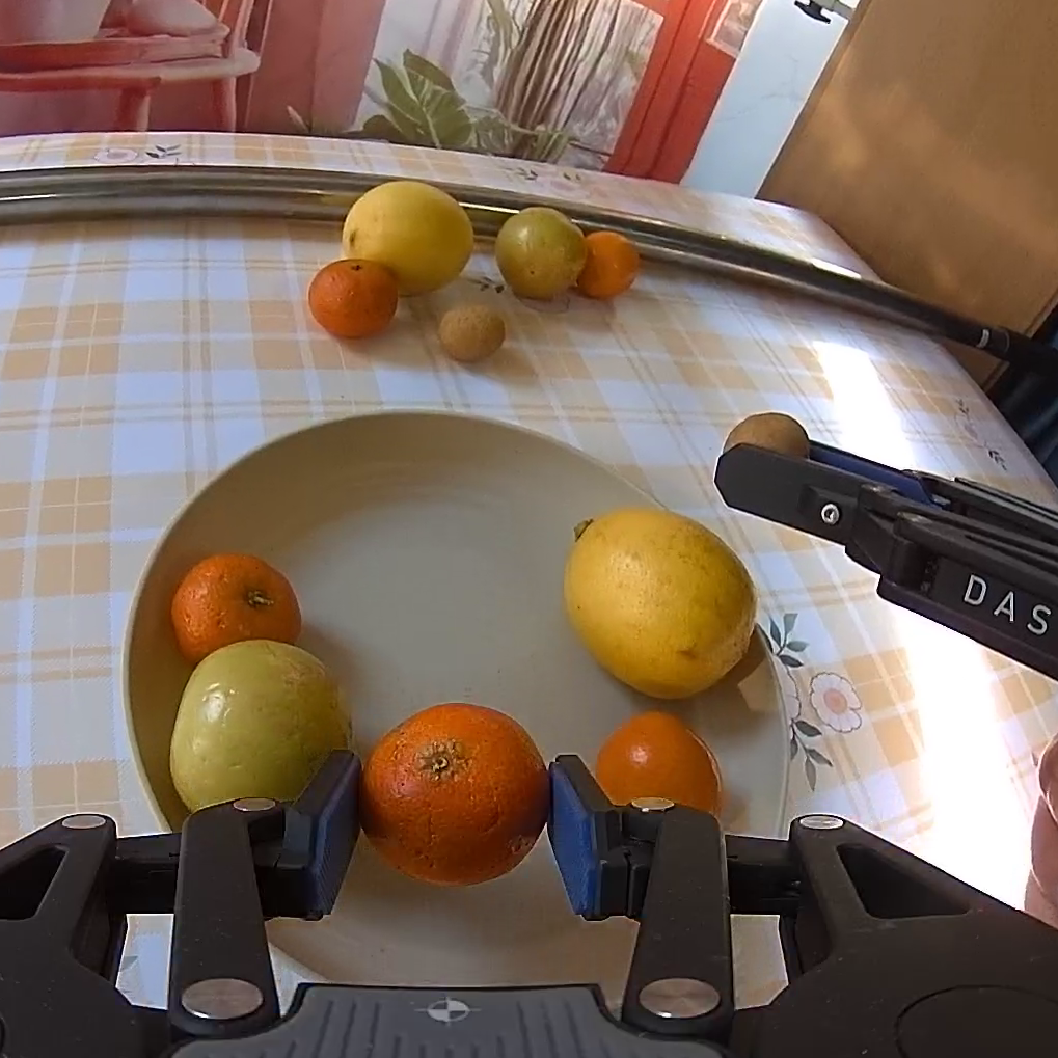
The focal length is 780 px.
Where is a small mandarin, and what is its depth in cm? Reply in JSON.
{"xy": [236, 604], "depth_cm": 19.3}
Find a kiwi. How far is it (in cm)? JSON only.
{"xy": [770, 433], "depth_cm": 20.9}
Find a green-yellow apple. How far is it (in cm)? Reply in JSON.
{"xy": [255, 723], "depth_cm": 15.9}
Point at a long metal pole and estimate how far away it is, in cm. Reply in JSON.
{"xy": [152, 194], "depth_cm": 33.2}
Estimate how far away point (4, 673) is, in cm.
19.8
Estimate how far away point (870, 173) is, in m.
0.602
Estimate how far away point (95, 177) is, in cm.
31.9
